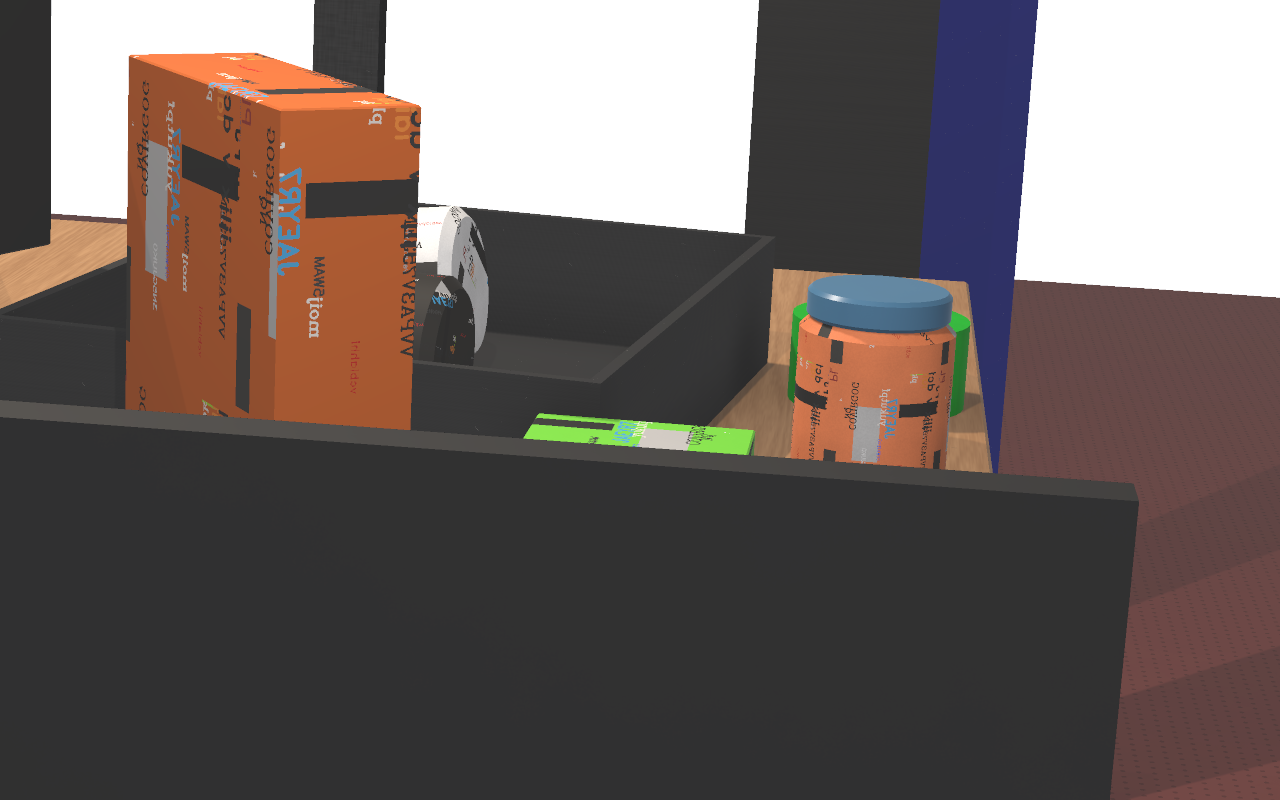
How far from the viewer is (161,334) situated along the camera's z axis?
1.206 meters

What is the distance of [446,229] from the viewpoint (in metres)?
1.487

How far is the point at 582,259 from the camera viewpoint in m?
1.643

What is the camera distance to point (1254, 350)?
5.309m

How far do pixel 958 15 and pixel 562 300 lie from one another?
5.583 feet

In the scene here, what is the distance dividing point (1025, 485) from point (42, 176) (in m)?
0.767

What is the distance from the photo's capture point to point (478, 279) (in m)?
1.531

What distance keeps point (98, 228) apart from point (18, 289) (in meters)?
0.215

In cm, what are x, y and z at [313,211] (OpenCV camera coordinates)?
(-12.8, -7.4, 109.4)

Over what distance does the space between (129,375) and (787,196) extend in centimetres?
147.2

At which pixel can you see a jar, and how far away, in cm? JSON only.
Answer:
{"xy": [874, 372], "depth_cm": 132.7}

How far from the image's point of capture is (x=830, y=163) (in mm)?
2647

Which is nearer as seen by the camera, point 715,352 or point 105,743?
point 105,743

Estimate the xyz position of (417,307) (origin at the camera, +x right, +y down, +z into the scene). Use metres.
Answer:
(-0.110, -0.046, 1.381)

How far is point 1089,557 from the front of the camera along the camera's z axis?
0.817 metres

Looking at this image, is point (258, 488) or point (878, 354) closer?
point (258, 488)

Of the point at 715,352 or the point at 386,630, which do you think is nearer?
the point at 386,630

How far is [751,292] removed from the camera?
1564 millimetres
